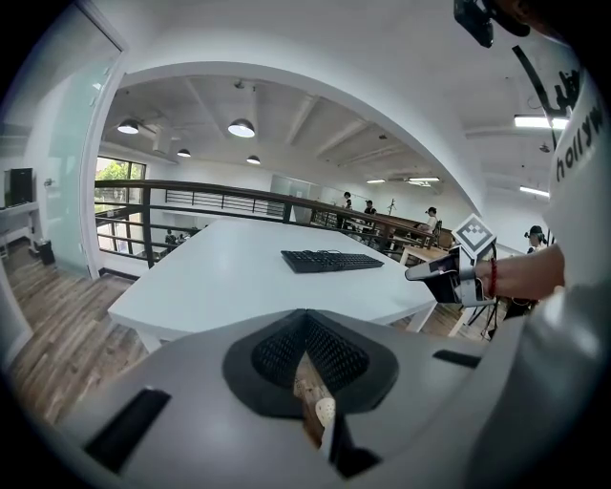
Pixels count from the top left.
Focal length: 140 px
Q: From the camera's point of view, is the spot at pixel (366, 184) or the spot at pixel (347, 216) farther away?
A: the spot at pixel (366, 184)
Q: Let me know the depth of the spot at pixel (347, 293).
A: 0.3 m
Q: Depth to the spot at pixel (262, 197), please.
A: 1.1 m
Q: Quick one: depth of the spot at pixel (298, 151)?
A: 6.0 m
Q: Work out whether the spot at pixel (317, 173) or the spot at pixel (230, 240) is the more distant one.
A: the spot at pixel (317, 173)
